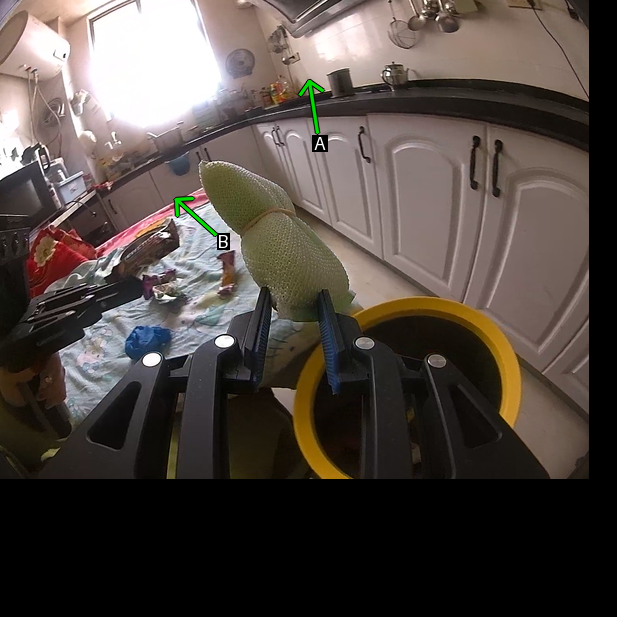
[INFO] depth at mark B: 1.62 metres
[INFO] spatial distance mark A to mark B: 1.41 metres
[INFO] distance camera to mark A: 1.67 metres
